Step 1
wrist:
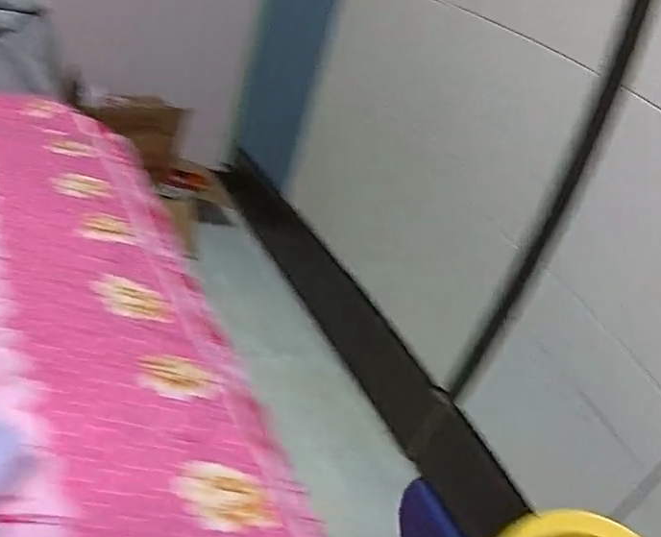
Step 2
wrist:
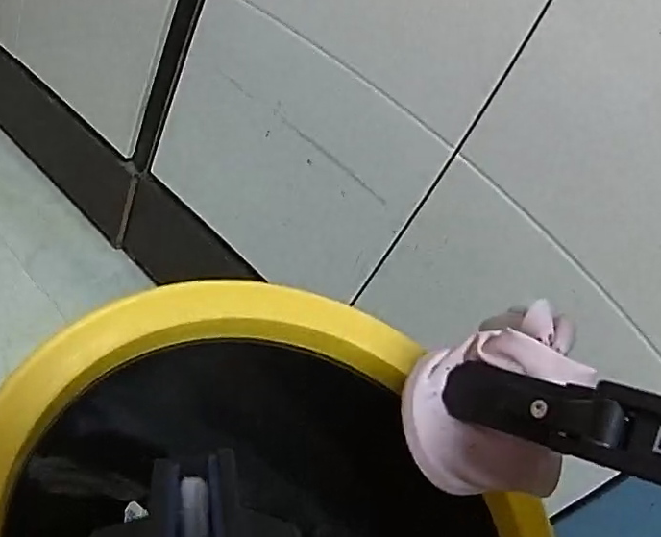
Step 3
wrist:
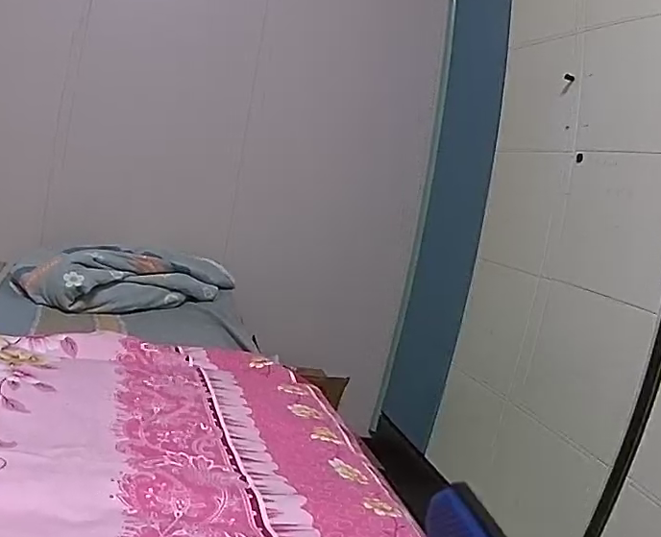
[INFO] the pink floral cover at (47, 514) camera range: 1.4 ft
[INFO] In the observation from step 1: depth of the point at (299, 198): 5.0 ft
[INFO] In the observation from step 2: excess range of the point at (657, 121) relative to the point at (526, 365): 0.9 ft
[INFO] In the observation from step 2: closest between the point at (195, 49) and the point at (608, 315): the point at (608, 315)
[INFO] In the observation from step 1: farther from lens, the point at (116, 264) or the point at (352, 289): the point at (352, 289)
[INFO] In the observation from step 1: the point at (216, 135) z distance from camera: 6.0 ft
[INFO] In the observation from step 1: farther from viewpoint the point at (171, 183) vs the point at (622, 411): the point at (171, 183)
